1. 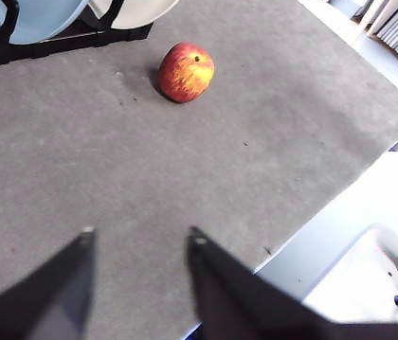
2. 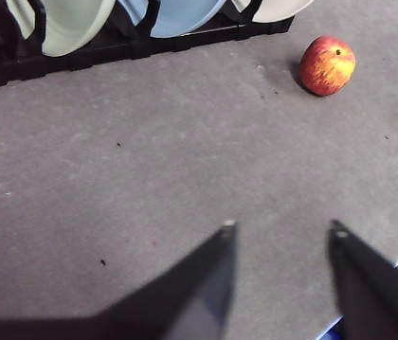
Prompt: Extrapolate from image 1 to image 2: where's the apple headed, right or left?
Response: Right

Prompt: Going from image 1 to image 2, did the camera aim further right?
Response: No

